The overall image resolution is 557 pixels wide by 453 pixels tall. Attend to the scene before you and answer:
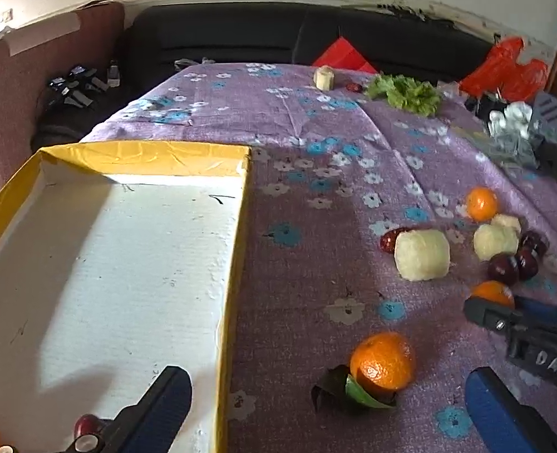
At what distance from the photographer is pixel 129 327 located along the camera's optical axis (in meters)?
0.196

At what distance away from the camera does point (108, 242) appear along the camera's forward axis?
25.1 centimetres

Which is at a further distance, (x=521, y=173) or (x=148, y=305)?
(x=521, y=173)

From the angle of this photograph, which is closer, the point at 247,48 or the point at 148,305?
the point at 148,305

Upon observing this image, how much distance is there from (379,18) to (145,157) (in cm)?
141.7

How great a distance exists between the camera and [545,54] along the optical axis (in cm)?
130.1

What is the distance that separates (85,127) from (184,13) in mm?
705

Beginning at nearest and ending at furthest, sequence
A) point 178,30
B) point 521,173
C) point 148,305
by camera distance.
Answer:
point 148,305
point 521,173
point 178,30

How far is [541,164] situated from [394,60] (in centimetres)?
111.3

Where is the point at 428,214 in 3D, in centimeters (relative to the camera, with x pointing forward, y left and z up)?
(30.4, -14.1, 1.4)

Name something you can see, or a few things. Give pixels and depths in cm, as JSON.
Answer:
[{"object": "dark plum", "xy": [88, 425], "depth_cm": 12.4}, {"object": "tray", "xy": [230, 287], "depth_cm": 17.8}, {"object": "leafy orange", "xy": [382, 361], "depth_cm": 15.7}]

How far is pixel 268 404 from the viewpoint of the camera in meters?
0.167

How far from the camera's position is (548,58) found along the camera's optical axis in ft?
4.290

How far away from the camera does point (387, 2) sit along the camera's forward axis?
4.427 ft

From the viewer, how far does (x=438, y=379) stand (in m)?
0.178

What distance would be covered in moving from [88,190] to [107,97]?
3.883 ft

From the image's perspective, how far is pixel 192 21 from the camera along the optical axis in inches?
52.34

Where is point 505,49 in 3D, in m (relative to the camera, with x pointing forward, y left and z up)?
(0.899, -0.758, 0.666)
